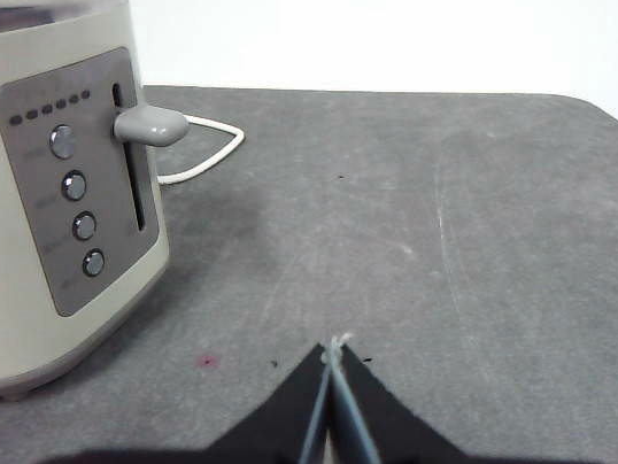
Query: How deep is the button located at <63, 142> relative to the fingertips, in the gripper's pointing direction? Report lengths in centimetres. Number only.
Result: 10.8
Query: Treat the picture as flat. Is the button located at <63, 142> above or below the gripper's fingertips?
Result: above
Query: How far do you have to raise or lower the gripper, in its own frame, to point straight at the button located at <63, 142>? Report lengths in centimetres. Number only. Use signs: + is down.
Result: -3.6
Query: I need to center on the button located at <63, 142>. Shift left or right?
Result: left
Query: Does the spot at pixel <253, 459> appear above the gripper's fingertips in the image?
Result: no
